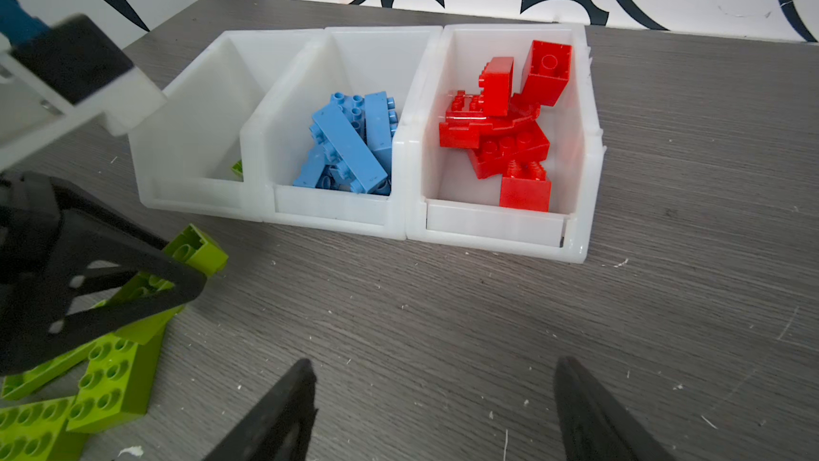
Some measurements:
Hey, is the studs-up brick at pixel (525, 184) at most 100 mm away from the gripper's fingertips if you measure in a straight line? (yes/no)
No.
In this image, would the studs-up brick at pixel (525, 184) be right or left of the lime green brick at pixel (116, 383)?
right
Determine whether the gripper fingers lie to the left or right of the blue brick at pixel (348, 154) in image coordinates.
right
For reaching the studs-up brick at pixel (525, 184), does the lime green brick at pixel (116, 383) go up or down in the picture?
up
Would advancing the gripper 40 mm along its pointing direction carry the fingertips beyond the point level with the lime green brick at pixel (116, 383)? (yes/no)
No.
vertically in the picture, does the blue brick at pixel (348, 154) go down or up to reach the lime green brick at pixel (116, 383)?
down
